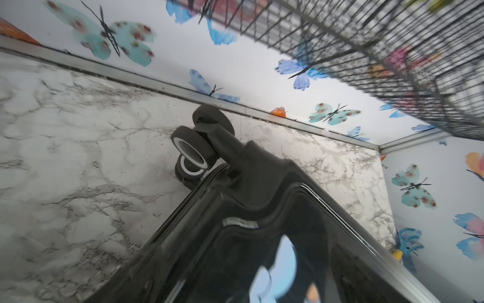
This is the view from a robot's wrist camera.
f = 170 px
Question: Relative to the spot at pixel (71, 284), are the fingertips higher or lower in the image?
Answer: higher

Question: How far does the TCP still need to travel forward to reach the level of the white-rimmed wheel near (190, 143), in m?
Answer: 0.087 m

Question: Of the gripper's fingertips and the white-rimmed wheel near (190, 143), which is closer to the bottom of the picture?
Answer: the gripper's fingertips

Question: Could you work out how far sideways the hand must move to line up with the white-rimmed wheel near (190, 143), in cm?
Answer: 5.1 cm left

